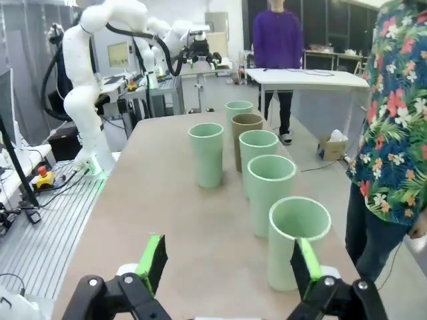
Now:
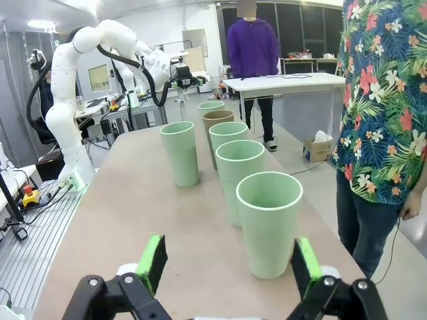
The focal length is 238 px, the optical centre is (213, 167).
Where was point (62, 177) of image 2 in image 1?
[78, 161]
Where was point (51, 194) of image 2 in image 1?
[66, 176]
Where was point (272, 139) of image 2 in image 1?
[288, 132]
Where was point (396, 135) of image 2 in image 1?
[416, 161]
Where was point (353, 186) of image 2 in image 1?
[368, 203]
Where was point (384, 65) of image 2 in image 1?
[415, 92]
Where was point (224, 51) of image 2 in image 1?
[246, 36]
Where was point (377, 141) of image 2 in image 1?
[397, 164]
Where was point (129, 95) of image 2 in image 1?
[149, 75]
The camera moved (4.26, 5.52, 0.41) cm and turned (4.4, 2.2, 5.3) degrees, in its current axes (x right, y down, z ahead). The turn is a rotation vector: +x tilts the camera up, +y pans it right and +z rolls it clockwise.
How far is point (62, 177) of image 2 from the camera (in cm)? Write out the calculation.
In image 1: (78, 161)
Lens distortion: too large to triangulate
Estimated depth ≈ 95.4 cm
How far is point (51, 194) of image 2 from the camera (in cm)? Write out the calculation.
In image 1: (66, 176)
Lens distortion: too large to triangulate
Estimated depth ≈ 97.6 cm
